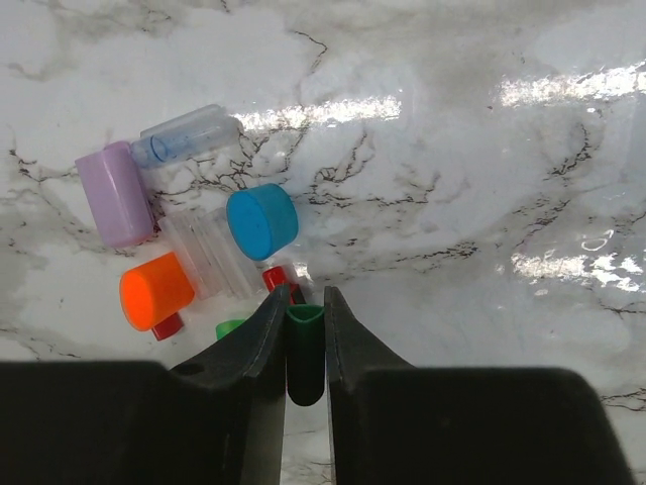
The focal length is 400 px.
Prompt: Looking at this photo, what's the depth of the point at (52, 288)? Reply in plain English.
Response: From the lens, the point at (52, 288) is about 0.201 metres away.

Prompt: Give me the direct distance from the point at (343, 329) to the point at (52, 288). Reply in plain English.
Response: Measured in 3D, the distance from the point at (343, 329) to the point at (52, 288) is 0.177 metres.

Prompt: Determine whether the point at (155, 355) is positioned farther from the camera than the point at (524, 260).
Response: yes

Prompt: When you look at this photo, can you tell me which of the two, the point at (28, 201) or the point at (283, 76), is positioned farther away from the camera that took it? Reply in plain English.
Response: Between the point at (28, 201) and the point at (283, 76), the more distant from the lens is the point at (28, 201).

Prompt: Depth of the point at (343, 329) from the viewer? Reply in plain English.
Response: The photo places the point at (343, 329) at a depth of 0.100 metres.

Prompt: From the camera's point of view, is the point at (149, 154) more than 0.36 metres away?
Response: no

